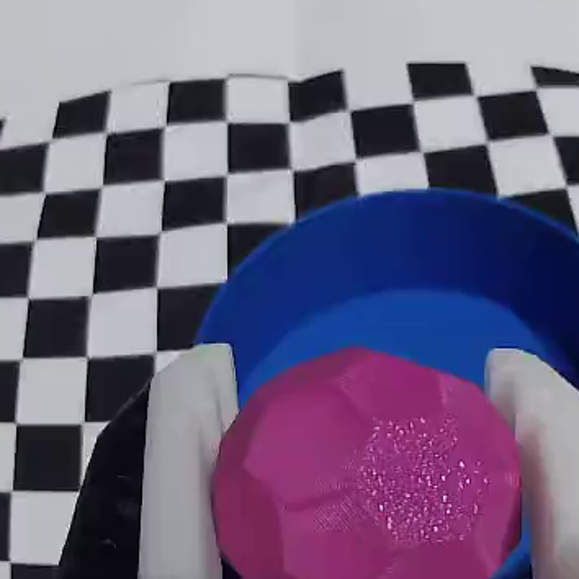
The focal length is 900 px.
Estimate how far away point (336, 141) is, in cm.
27.6
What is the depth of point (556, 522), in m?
0.082
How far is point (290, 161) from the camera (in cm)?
27.1
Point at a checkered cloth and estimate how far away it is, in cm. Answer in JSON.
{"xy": [15, 270], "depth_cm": 24.3}
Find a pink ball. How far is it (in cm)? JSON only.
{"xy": [367, 504], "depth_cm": 8.3}
